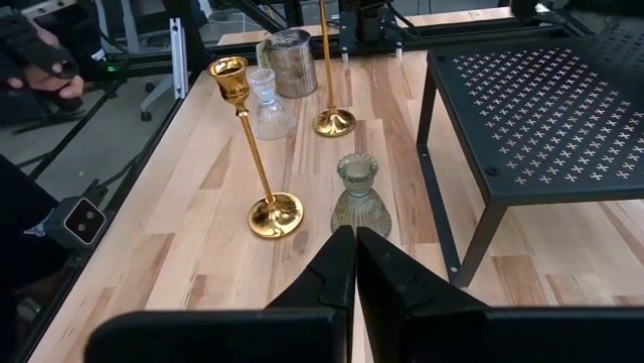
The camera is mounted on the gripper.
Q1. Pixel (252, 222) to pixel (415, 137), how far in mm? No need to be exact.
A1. Just about 257 millimetres.

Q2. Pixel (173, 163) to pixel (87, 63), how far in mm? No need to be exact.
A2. Just about 451 millimetres.

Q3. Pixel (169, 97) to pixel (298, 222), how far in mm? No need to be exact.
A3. Just about 426 millimetres.

